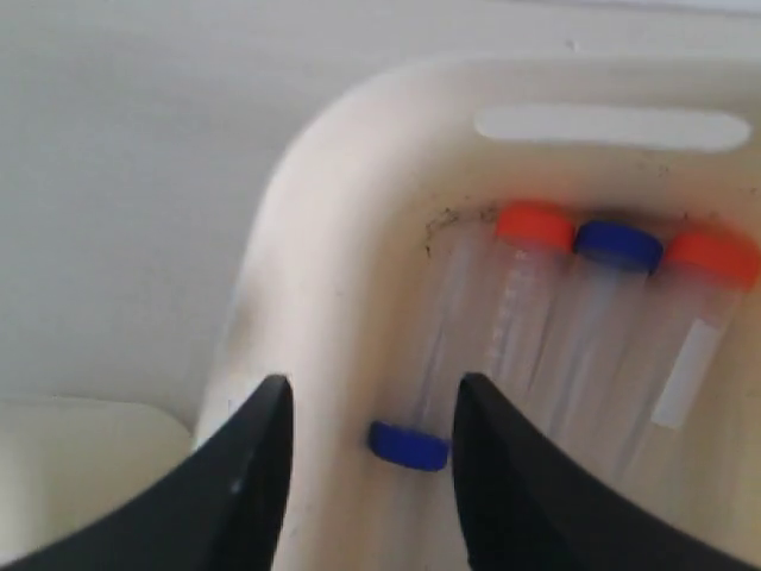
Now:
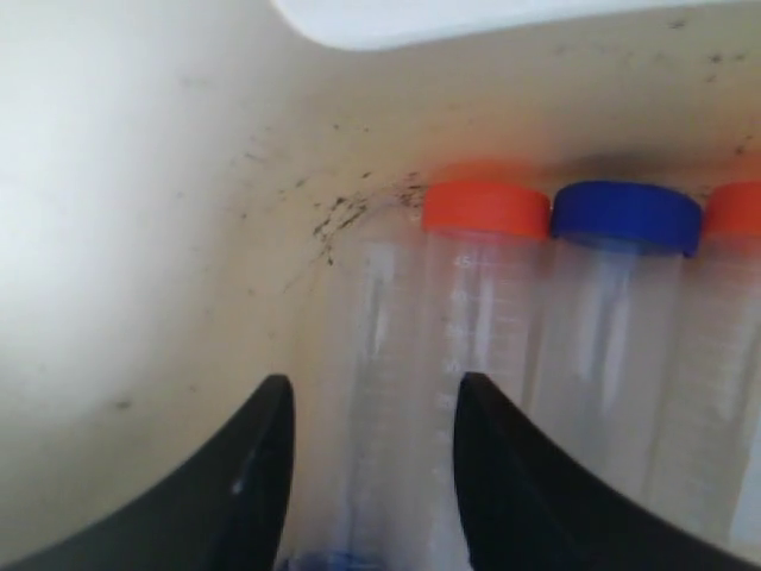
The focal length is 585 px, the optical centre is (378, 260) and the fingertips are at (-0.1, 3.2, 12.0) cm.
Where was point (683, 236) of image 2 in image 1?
[650, 262]
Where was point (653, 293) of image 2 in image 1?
[627, 294]
